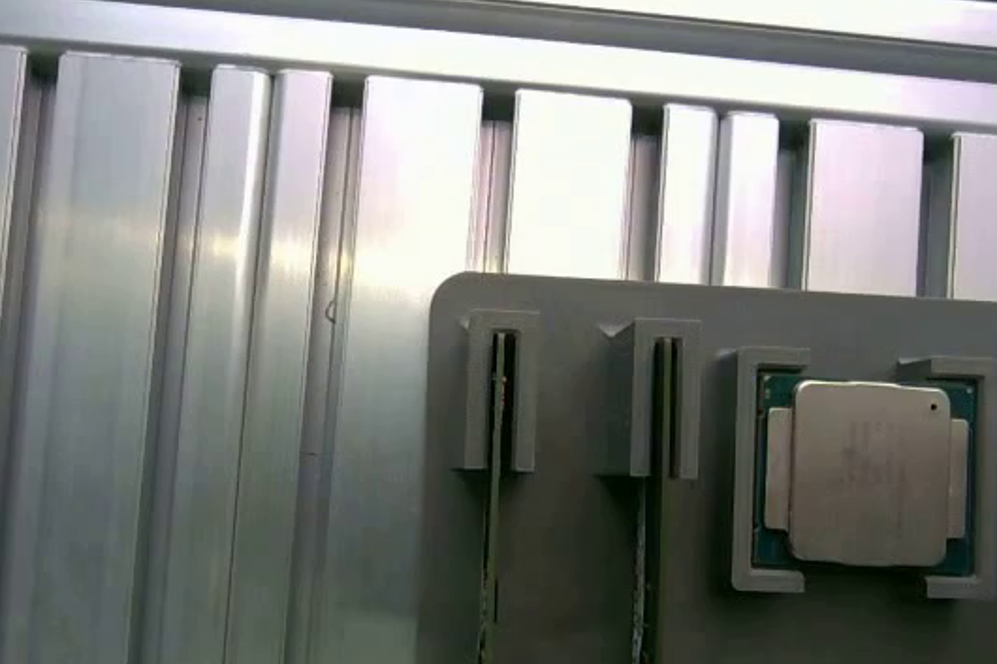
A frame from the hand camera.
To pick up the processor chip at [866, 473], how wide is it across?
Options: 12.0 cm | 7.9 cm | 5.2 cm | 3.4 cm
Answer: 5.2 cm
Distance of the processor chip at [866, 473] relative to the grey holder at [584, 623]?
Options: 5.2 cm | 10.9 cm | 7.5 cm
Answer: 7.5 cm
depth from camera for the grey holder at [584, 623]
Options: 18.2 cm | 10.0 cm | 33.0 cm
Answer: 18.2 cm
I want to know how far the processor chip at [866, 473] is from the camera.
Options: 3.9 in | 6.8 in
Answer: 6.8 in
